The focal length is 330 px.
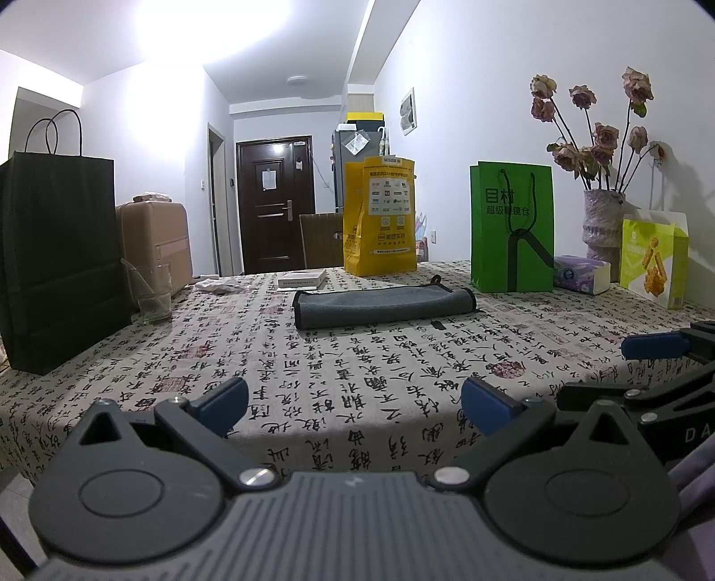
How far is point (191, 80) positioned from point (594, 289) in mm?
3624

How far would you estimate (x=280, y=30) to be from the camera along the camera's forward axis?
7.737 feet

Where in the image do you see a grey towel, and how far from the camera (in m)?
(384, 306), 0.514 m

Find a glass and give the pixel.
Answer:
(154, 294)

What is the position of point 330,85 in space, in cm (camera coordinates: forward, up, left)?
(391.2, 291.9, 34.5)

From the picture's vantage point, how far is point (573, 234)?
963 mm

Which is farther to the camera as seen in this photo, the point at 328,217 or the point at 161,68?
the point at 161,68

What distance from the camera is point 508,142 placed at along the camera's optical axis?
1.252m

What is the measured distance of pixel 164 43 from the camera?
6.799 feet

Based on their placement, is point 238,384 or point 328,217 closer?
point 238,384

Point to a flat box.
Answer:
(301,279)

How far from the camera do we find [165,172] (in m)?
2.603

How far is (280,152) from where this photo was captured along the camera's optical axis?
4.713m

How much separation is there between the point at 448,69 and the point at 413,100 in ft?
2.410

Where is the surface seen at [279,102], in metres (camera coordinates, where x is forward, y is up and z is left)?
(4.305, 2.946, 1.156)

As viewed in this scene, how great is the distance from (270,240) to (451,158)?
11.820 feet

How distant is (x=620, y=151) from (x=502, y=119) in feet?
2.486

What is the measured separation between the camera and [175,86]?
8.028ft

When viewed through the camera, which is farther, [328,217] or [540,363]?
[328,217]

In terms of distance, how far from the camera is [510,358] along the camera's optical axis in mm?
367

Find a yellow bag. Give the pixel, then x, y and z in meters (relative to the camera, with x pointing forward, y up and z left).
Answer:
[380,223], at (0.837, 0.191, -0.062)

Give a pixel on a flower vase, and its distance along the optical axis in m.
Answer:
(603, 223), 0.672 m

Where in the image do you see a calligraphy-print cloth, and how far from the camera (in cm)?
[357,357], 39.6 cm
